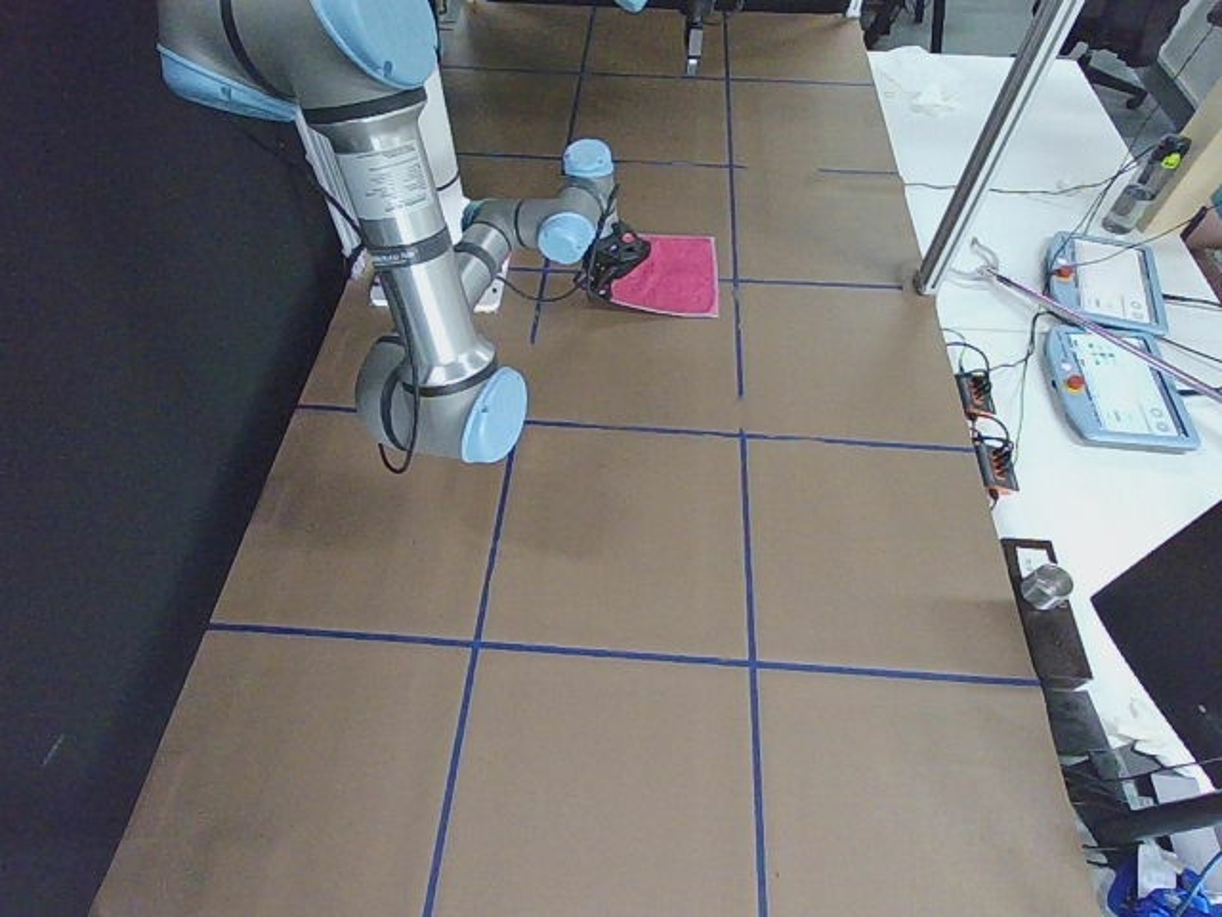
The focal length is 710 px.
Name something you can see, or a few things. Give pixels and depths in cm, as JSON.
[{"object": "pink square towel", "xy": [680, 274], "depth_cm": 146.3}, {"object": "black computer monitor", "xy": [1167, 608], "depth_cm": 87.7}, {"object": "black office chair", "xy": [1119, 41], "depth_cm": 302.2}, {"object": "silver metal cup", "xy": [1049, 585], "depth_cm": 108.7}, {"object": "long grabber stick tool", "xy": [993, 268], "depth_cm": 161.7}, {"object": "aluminium frame post", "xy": [1053, 31], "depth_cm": 101.5}]
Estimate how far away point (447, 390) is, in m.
0.792
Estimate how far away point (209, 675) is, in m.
0.995
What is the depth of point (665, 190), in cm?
163.6
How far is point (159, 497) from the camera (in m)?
1.041
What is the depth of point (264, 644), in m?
1.019
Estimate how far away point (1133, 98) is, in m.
3.440
